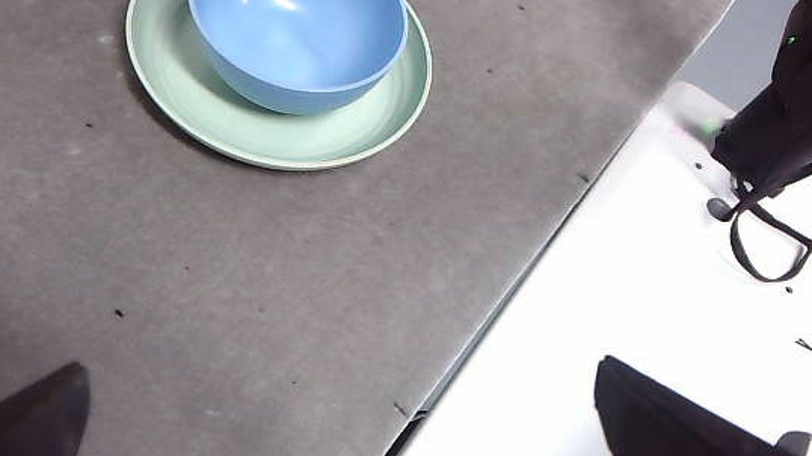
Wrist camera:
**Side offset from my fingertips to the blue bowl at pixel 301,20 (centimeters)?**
left by 3.2 cm

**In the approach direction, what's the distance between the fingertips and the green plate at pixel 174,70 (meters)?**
0.337 m

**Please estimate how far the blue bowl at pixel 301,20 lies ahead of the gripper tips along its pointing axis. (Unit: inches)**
15.4 in

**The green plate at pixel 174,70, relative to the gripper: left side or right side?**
left

